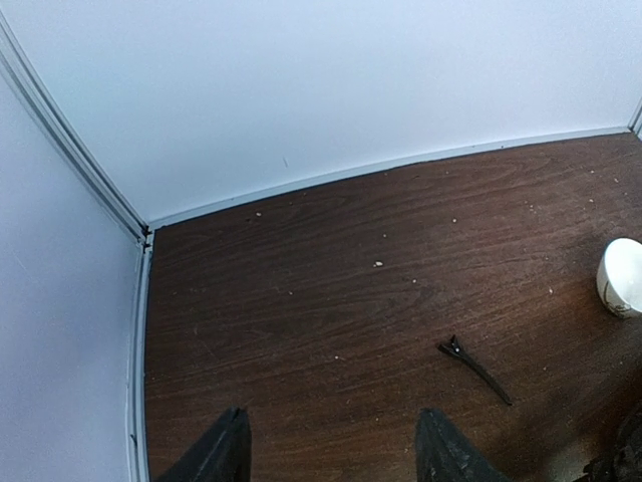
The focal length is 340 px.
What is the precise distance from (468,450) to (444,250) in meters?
0.42

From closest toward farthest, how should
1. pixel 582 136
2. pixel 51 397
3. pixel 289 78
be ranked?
pixel 51 397 → pixel 289 78 → pixel 582 136

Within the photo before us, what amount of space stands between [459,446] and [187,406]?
1.363ft

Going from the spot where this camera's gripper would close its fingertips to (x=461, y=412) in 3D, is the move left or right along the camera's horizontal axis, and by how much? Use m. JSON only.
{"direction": "right", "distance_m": 0.152}

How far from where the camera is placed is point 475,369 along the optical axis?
1.192 feet

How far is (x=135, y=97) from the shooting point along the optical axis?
0.39 metres

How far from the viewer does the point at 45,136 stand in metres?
0.36

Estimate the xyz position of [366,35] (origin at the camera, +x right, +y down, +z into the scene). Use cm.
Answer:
(5.0, -29.3, 39.5)

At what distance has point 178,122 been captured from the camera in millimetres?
445

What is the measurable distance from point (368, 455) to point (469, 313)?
8.51 inches

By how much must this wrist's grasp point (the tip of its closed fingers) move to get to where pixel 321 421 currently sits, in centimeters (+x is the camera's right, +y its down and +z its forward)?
(-1.1, 14.5, 26.6)

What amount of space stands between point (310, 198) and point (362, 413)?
34.1cm

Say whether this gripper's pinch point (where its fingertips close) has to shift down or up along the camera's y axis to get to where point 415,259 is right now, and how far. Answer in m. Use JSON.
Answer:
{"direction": "up", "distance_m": 0.041}

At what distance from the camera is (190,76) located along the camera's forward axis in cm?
39.3

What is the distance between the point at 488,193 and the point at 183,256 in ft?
1.68

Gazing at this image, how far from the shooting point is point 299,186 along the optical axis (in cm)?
57.0

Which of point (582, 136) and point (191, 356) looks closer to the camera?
point (191, 356)

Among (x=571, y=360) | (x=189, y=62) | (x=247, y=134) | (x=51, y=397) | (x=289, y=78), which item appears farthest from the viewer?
(x=247, y=134)

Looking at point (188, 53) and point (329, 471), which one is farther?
point (188, 53)

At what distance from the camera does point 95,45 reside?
0.31m

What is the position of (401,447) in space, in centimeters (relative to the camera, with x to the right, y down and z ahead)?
(8.1, 22.0, 33.0)

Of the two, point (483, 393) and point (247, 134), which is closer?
point (483, 393)

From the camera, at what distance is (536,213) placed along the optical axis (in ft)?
1.56

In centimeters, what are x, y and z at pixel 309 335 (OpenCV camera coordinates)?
(-2.6, 10.8, 42.1)

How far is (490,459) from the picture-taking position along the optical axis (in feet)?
1.00

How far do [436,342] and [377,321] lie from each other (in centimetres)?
8.0

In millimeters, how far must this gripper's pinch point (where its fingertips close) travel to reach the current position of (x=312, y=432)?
304
